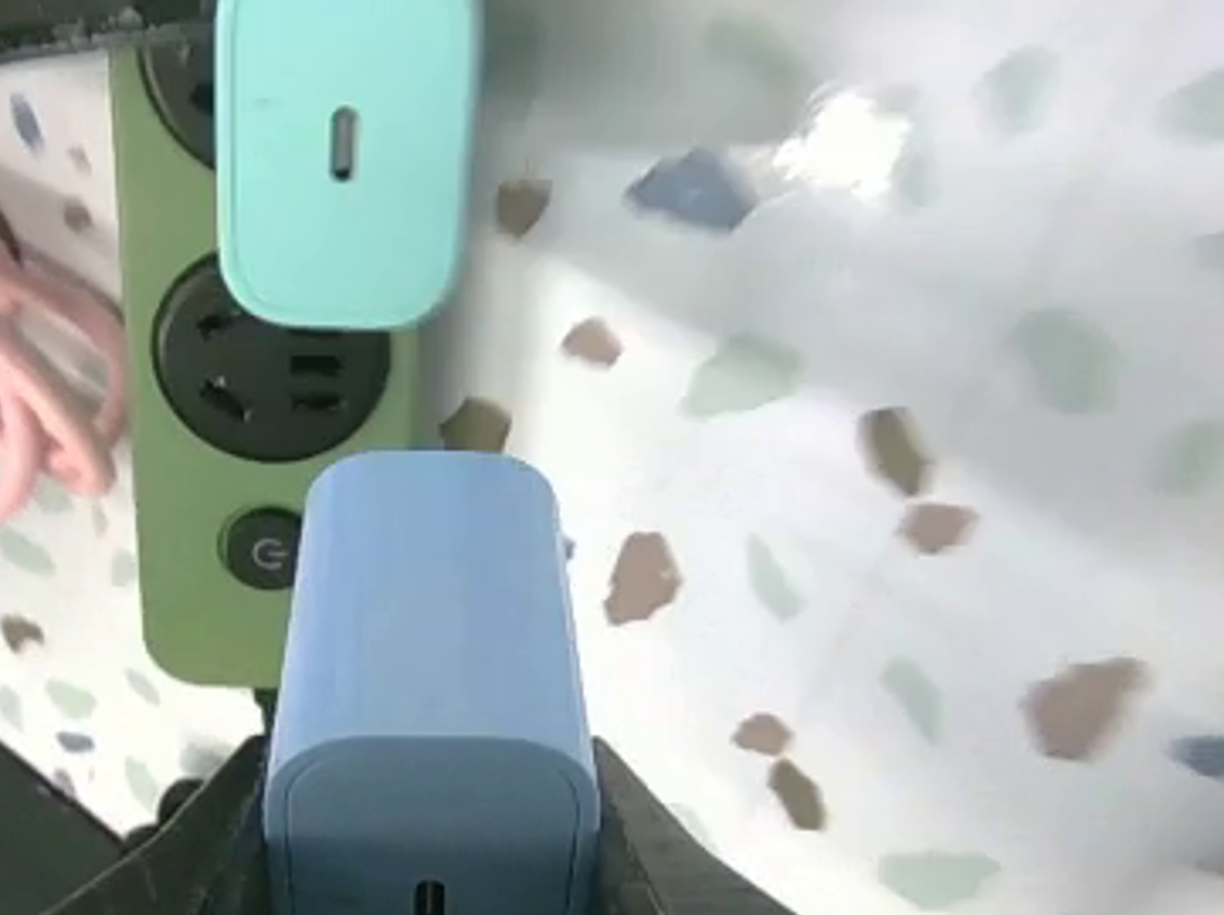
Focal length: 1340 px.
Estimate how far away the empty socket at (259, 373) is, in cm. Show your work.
True size ≈ 3.5 cm
Edge pixels: (157, 326), (363, 421)
Size in the image = √((363 − 157)² + (421 − 326)²) = 227 px
Depth = focal length × true size / size in the image = 1340 × 3.5 / 227 = 20.7 cm
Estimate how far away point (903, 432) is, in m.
0.192
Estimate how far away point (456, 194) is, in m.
0.150
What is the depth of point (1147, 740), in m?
0.190
